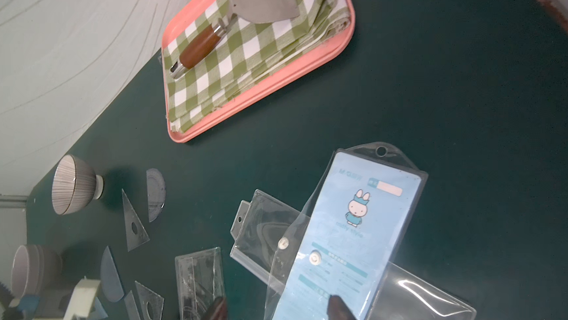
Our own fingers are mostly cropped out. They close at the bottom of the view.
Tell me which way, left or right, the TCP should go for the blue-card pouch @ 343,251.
Right.
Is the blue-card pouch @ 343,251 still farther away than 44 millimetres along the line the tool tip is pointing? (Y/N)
Y.
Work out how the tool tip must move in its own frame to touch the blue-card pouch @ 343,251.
67 millimetres right / 65 millimetres down / 106 millimetres forward.
